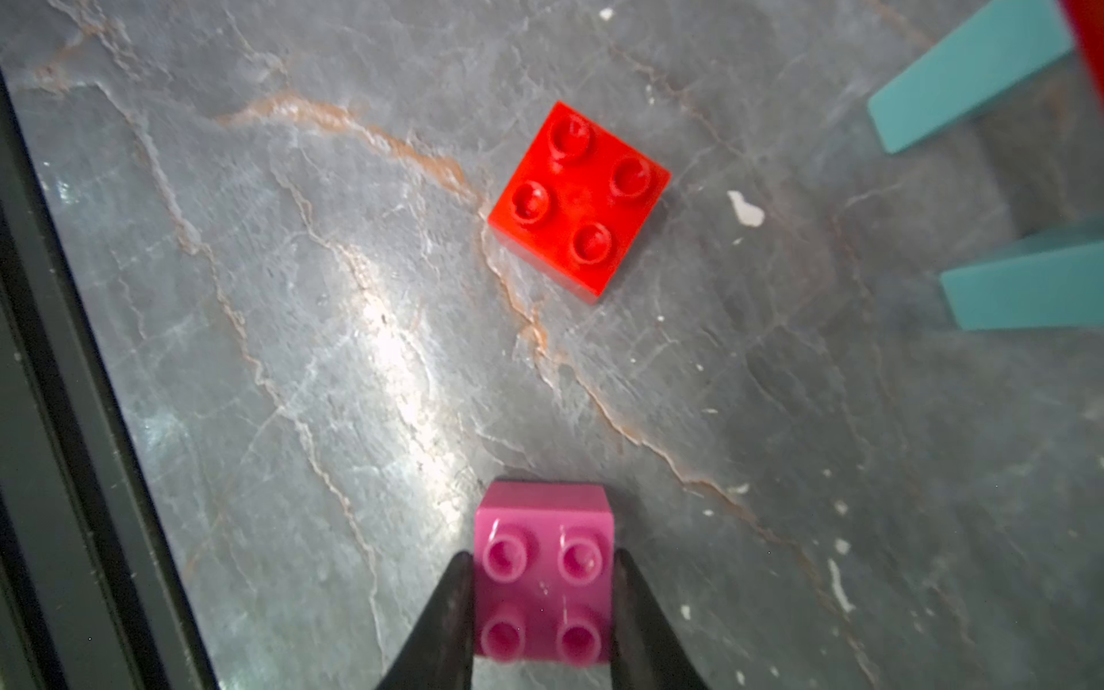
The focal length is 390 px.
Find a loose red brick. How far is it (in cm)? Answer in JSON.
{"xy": [579, 199], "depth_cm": 8.9}
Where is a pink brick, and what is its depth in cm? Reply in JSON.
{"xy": [544, 524], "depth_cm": 8.7}
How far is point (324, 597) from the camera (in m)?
0.111
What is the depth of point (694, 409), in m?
0.106
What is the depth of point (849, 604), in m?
0.103
